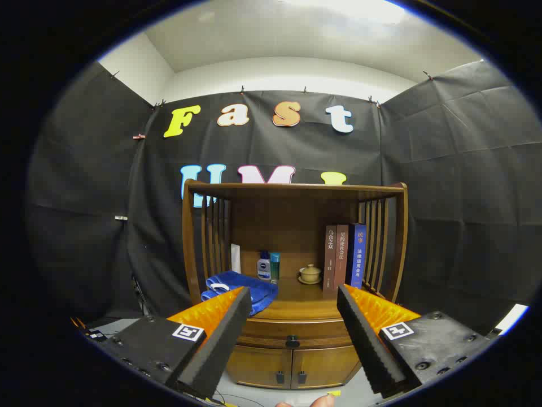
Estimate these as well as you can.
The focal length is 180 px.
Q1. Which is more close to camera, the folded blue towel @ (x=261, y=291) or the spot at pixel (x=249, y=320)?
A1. the spot at pixel (x=249, y=320)

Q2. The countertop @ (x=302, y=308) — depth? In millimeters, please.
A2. 437 millimeters

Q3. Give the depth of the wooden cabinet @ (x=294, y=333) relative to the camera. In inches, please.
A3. 14.2 inches

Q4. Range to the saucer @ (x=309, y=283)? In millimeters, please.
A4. 610 millimeters

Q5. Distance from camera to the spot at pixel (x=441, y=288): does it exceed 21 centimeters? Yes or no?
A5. yes

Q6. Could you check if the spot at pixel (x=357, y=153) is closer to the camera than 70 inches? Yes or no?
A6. yes

